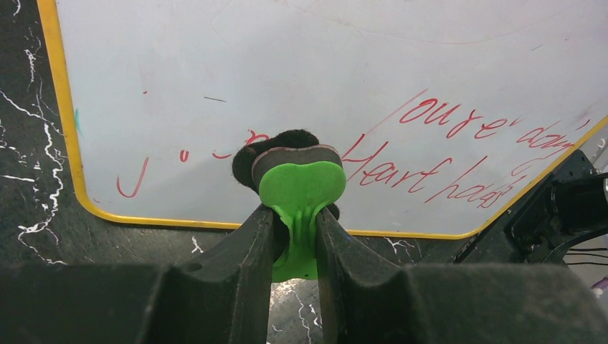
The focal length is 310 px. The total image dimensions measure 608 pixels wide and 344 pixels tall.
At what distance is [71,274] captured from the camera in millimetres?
33

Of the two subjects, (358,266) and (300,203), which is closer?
(358,266)

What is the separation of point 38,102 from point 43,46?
1.86 inches

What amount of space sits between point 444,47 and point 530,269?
0.513 feet

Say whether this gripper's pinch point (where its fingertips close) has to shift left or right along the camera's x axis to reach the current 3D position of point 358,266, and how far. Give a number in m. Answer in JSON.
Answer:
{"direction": "right", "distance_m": 0.017}

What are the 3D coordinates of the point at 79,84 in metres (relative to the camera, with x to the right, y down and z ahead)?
(-0.098, -0.040, 0.137)

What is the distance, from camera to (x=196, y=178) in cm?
19.2

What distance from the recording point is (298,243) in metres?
0.133

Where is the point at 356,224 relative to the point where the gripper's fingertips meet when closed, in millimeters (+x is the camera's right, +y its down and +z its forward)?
(52, 25, 116)

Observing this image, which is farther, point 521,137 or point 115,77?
point 521,137

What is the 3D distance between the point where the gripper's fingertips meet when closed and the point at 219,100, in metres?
0.068

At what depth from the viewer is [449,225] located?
28.9cm

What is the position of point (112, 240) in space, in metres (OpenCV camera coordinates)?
(-0.132, 0.046, 0.218)

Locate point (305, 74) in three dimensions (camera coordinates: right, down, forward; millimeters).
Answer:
(3, -51, 158)

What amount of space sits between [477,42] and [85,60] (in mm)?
189

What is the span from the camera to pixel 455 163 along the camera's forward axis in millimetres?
227

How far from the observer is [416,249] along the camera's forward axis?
301 millimetres

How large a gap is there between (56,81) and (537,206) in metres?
0.459

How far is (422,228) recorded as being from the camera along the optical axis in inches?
11.29

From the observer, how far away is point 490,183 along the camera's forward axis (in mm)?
251

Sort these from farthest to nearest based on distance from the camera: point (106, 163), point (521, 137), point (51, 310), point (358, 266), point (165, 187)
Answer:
point (521, 137) → point (165, 187) → point (106, 163) → point (358, 266) → point (51, 310)

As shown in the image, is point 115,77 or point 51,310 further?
point 115,77

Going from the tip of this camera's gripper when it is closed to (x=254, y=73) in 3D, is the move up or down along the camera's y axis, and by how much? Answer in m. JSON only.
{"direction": "up", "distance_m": 0.068}

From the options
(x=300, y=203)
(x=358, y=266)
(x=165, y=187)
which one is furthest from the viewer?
(x=165, y=187)

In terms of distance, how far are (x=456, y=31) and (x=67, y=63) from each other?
0.595 ft

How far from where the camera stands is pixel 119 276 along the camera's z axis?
3.3 cm

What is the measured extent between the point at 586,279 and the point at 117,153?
0.512 m
